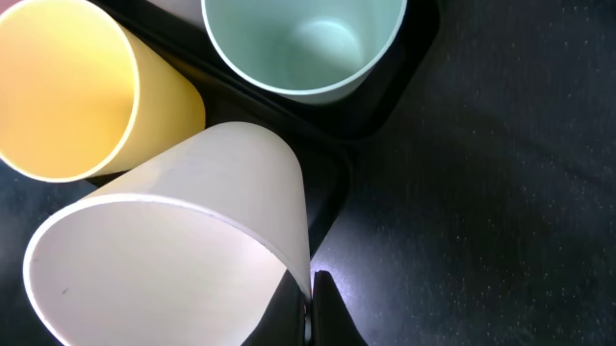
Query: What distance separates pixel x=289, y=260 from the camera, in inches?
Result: 3.0 inches
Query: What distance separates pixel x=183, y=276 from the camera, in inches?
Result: 4.8 inches
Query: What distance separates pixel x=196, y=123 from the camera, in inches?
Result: 7.3 inches
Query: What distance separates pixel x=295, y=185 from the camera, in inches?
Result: 4.9 inches
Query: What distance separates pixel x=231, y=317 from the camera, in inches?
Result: 4.6 inches
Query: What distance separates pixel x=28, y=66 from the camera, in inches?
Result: 5.4 inches
